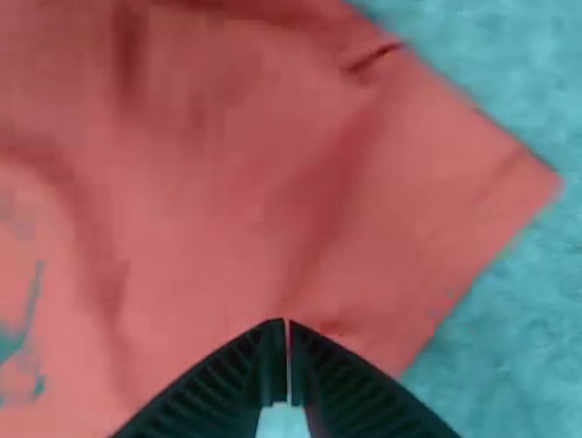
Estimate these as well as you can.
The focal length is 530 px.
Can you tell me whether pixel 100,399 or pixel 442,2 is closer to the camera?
pixel 442,2
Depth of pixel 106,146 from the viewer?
approximately 186 mm
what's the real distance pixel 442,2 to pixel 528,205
approximately 71 mm
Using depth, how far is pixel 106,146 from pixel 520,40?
approximately 139 mm
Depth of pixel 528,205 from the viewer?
approximately 177 mm
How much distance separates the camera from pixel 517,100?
approximately 170 mm
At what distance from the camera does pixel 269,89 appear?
approximately 176 mm
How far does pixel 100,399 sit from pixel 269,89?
approximately 138 mm
